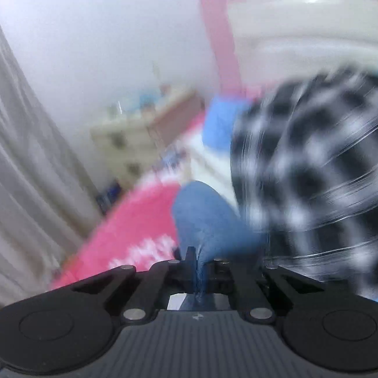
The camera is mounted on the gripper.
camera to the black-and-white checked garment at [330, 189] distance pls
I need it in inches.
About 6.6 inches from the camera.

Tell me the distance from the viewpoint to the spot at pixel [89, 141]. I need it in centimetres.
I'd say 120.3 centimetres.

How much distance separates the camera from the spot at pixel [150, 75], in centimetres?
About 110.4 centimetres.

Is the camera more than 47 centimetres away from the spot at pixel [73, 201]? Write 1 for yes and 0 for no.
1

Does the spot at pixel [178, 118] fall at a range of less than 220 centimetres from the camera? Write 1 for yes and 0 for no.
1

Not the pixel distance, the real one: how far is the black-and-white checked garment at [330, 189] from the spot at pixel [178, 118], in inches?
Best guess: 33.7 inches.

